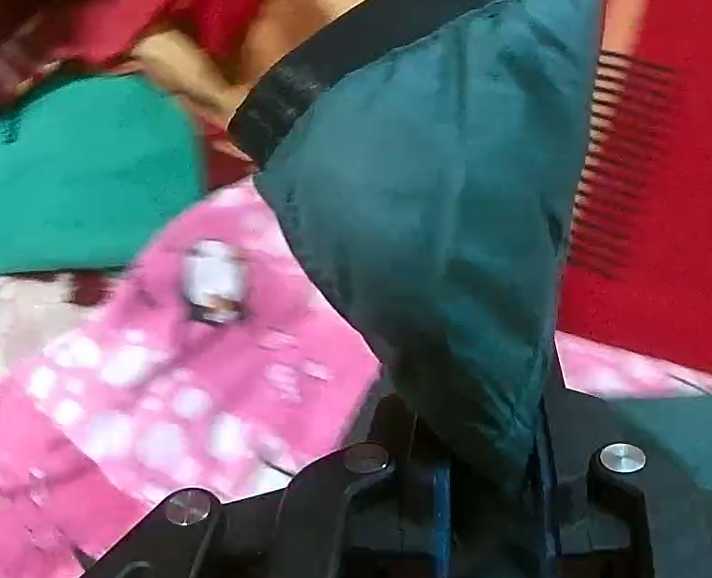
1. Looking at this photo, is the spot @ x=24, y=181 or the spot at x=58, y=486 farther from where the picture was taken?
It's the spot @ x=24, y=181.
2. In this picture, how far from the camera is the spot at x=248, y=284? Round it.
Roughly 29 centimeters.
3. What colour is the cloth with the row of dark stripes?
Red.
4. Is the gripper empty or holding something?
Holding some fabric.
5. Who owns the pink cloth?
The photo can't show who owns it.
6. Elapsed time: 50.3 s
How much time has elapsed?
50.3 s
